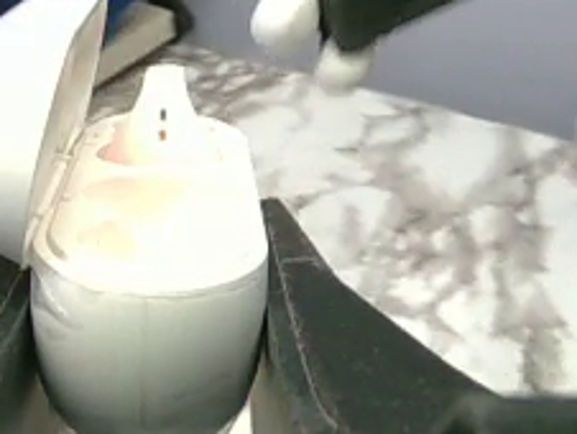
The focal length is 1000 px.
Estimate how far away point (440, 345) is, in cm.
54.2
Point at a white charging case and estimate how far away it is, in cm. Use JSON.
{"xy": [136, 233], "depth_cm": 9.9}
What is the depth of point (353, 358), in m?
0.088
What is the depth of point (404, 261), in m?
0.601
